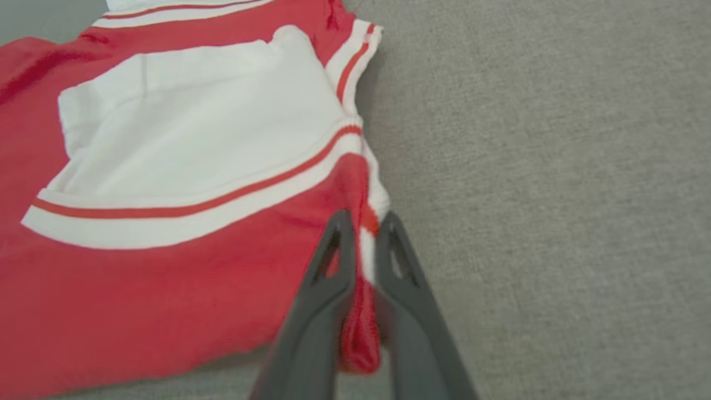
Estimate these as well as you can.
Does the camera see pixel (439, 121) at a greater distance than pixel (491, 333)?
Yep.
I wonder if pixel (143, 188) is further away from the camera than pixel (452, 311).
Yep.
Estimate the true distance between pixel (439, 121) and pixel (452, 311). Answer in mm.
82
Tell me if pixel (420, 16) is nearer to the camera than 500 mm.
Yep.
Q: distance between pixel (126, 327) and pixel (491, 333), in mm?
135
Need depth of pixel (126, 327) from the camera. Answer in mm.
161
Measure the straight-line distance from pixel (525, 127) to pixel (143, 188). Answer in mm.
164
